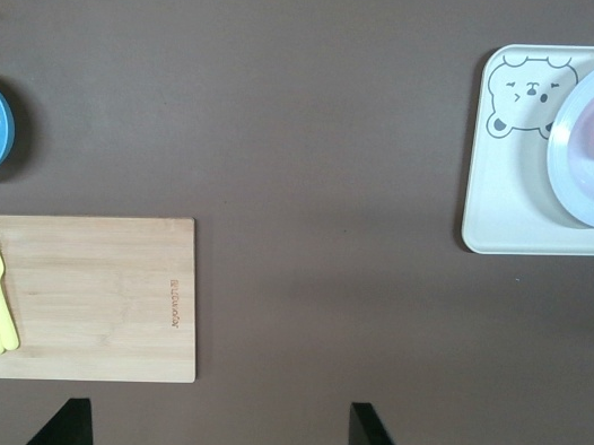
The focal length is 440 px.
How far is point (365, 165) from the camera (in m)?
0.578
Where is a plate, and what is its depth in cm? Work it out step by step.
Pixel: (575, 155)
Edge pixels: (577, 85), (577, 218)
Apparent size = 218 - 85 = 133 px
True size ~ 17.2 cm
Distance from the camera = focal length * true size / apparent size = 440 * 17.2 / 133 = 56.9 cm
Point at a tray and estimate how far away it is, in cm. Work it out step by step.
Pixel: (514, 216)
Edge pixels: (534, 45), (534, 253)
Apparent size = 253 - 45 = 208 px
True size ~ 26.9 cm
Distance from the camera = focal length * true size / apparent size = 440 * 26.9 / 208 = 56.9 cm
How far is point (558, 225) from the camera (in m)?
0.596
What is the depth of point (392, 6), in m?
0.534
